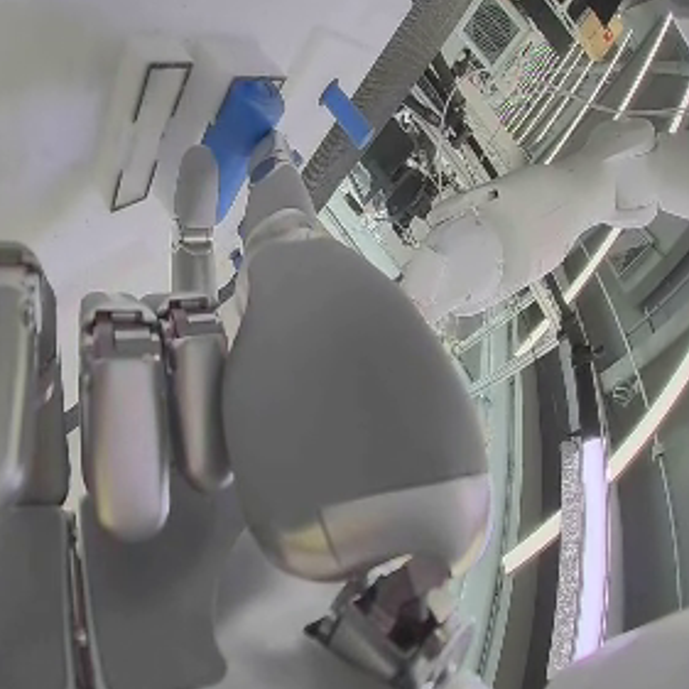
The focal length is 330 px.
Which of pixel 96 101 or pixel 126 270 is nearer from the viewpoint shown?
pixel 96 101

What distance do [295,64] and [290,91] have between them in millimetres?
18

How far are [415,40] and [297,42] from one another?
29.4 cm

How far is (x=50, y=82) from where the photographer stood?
0.050 meters

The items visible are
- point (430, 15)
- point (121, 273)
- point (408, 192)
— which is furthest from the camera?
point (408, 192)

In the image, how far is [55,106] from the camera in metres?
0.057

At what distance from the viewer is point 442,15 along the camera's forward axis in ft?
1.220

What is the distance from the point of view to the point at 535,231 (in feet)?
1.153

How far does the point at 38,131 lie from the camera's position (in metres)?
0.057

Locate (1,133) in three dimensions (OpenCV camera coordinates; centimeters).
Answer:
(-9.0, -4.2, 4.6)

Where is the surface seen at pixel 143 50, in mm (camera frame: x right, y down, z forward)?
(-55, -68, 66)

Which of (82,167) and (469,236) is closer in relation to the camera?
(82,167)

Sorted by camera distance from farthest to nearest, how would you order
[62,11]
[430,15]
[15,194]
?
[430,15]
[15,194]
[62,11]

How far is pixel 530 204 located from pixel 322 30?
30.4 cm

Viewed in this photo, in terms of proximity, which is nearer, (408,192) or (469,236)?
(469,236)

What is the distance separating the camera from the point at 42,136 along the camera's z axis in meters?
0.059

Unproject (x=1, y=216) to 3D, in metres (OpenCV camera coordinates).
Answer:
(-0.108, -0.028, 0.062)

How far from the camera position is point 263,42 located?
0.120 meters

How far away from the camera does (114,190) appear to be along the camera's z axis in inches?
3.71

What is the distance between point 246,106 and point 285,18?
0.174 feet

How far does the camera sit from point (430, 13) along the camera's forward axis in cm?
31.5

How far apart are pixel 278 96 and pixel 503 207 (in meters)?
0.320

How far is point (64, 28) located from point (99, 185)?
0.059 m
